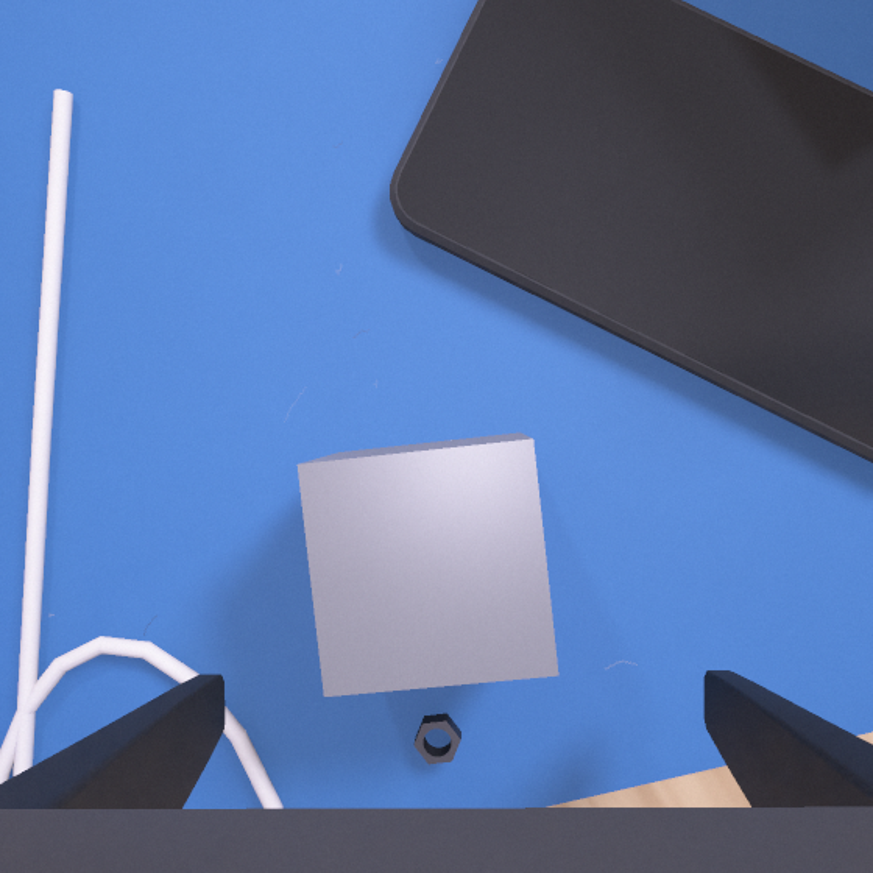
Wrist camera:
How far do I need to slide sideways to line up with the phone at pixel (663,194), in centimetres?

Right by 4.4 centimetres.

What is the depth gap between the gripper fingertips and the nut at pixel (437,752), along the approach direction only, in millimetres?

27 millimetres.

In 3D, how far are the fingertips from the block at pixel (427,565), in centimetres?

3.3 centimetres.

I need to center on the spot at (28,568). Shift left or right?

Left.

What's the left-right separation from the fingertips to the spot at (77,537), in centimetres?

Left by 9.3 centimetres.

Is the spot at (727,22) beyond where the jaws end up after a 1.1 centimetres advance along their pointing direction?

Yes.

